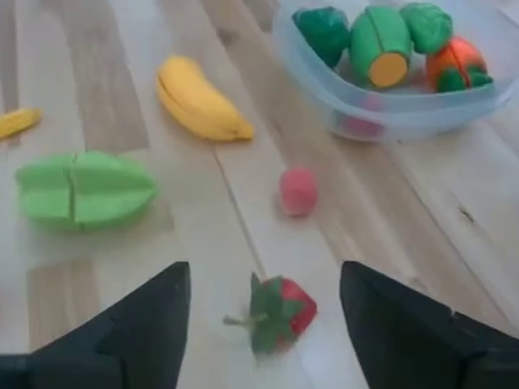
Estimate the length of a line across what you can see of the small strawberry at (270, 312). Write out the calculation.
Actual size ~ 3.2 cm
Opposite edges: (251, 293), (296, 338)
Size in pixels = sqrt((296 - 251)**2 + (338 - 293)**2) = 64 px
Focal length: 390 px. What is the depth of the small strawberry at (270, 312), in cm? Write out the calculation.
Distance = focal length * actual size / size in pixels = 390 * 3.2 / 64 = 19.5 cm
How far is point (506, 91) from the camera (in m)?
0.263
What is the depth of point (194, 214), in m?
0.254
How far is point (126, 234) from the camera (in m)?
0.244
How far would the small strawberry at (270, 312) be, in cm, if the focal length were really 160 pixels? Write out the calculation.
Distance = focal length * actual size / size in pixels = 160 * 3.2 / 64 = 8.0 cm
